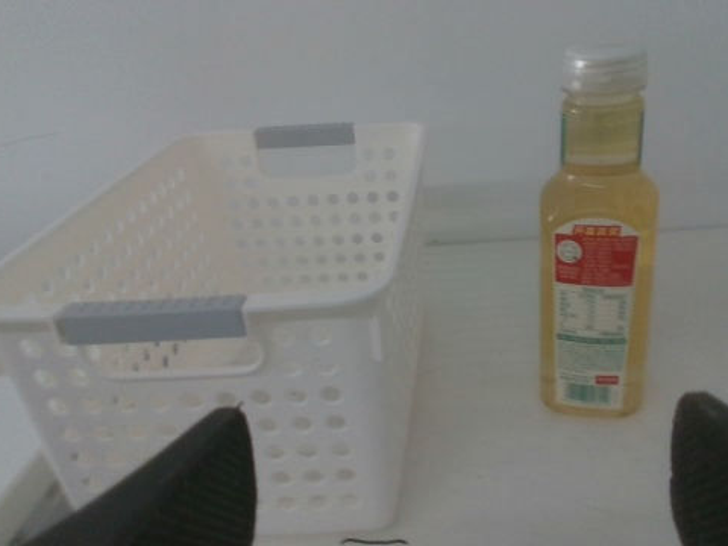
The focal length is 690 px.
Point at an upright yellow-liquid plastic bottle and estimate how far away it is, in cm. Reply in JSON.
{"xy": [598, 241], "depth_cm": 34.1}
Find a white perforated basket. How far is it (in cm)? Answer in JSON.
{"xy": [184, 310], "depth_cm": 25.6}
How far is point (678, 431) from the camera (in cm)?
11.5
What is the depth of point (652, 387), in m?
0.43
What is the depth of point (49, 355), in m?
0.27
